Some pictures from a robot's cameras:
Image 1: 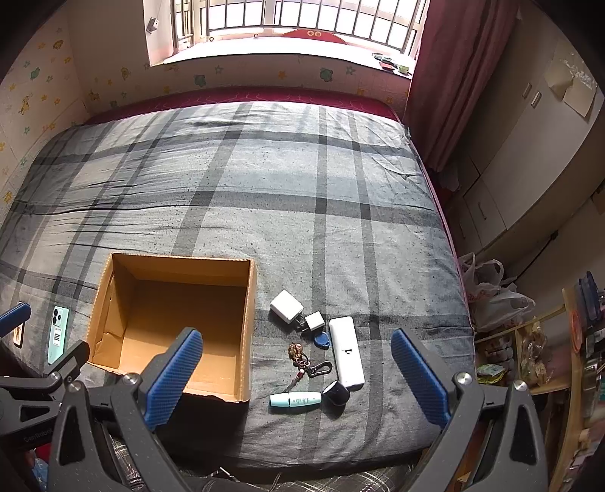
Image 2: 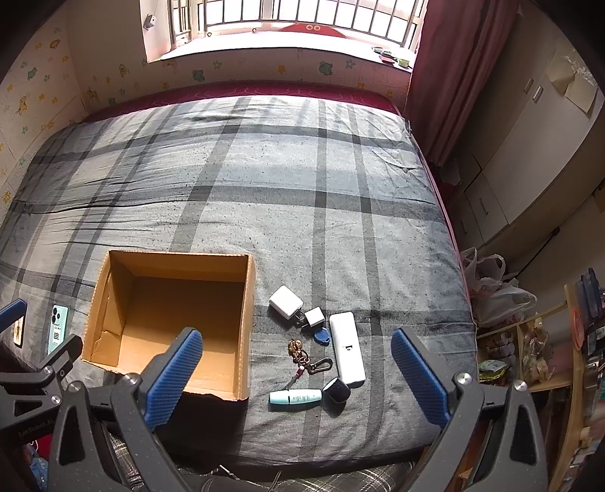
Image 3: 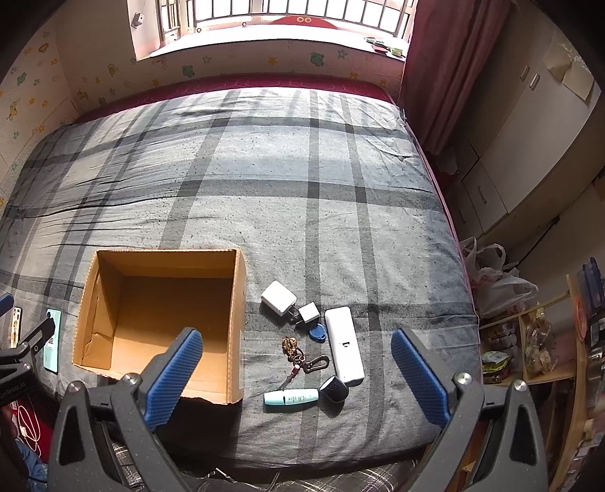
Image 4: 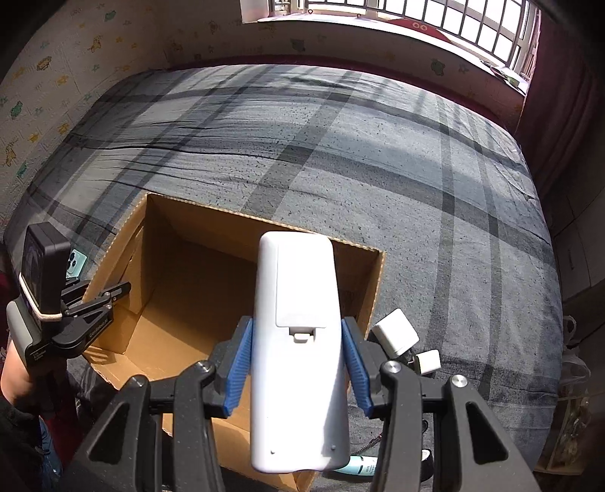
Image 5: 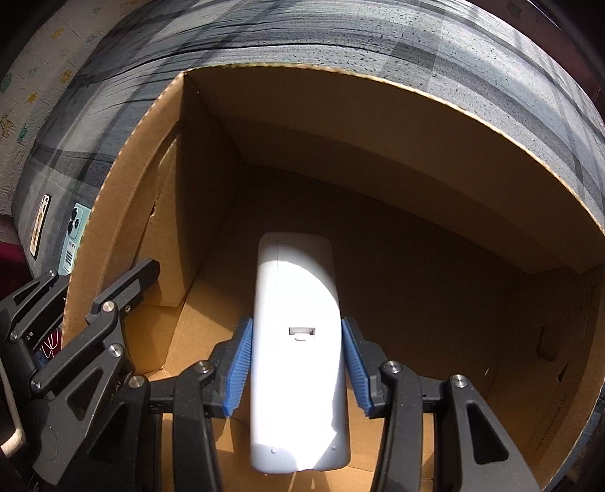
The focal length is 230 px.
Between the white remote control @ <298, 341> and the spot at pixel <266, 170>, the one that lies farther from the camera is the spot at pixel <266, 170>.
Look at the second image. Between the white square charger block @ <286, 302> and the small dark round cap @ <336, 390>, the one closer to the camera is the small dark round cap.
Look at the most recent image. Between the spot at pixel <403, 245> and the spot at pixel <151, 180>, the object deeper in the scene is the spot at pixel <403, 245>.
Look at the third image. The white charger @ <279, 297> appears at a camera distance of 40.5 centimeters.
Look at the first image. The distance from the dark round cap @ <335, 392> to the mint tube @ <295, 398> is 7.0 centimeters.
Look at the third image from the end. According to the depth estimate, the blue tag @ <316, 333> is 39.8 centimeters from the camera.
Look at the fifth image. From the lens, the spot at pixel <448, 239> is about 15.4 centimeters away.
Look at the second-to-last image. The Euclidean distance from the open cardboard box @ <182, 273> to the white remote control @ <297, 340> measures 27.8 centimeters.
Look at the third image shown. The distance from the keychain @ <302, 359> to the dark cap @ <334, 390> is 7.9 centimeters.
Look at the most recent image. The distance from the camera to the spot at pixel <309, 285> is 11.6 centimeters.
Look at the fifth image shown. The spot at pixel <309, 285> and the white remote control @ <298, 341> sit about 2.8 centimeters from each other.
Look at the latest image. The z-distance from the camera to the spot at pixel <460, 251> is 15.1 centimeters.
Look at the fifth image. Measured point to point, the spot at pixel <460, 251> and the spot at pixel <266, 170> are 17.3 centimeters apart.
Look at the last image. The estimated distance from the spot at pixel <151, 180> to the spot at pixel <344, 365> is 14.6 centimeters.
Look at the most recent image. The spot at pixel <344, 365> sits 10.3 centimeters from the camera.
